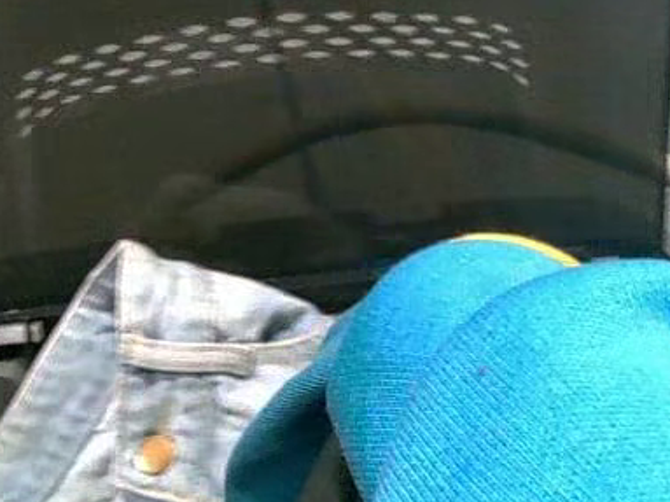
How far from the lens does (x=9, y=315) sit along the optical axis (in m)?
0.39

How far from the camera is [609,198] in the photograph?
40.3cm

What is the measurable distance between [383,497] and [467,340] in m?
0.02

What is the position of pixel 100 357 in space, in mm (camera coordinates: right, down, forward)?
(-118, 54, 357)

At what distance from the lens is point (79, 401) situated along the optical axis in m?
0.35

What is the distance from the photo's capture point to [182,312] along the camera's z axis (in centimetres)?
28.5

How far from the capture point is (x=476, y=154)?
0.40 meters

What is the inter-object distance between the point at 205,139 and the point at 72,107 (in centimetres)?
6.8

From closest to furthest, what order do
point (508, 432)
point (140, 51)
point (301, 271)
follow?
point (508, 432) → point (140, 51) → point (301, 271)

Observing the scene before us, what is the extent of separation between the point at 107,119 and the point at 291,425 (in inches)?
12.01

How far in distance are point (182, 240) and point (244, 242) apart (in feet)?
0.11

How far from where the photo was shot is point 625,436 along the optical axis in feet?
0.20

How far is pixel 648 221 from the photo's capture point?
0.41m

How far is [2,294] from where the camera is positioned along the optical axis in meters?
0.39

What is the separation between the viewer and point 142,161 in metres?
0.38

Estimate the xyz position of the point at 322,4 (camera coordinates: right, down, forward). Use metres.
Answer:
(-0.006, -0.122, 0.354)

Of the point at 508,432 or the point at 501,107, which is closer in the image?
the point at 508,432

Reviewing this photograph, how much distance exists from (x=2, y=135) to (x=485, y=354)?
35.5cm

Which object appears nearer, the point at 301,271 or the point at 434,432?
the point at 434,432

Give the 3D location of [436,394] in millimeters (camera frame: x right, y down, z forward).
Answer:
(9, 13, 66)

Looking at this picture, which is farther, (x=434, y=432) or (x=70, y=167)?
(x=70, y=167)

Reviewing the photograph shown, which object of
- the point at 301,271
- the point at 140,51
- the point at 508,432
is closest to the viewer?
the point at 508,432
